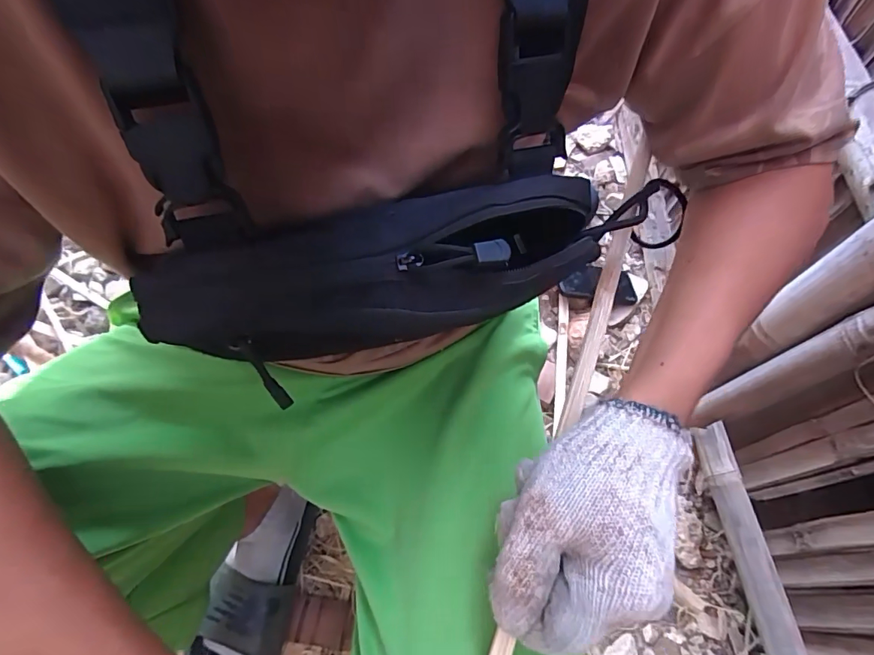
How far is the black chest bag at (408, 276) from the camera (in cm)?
23.0
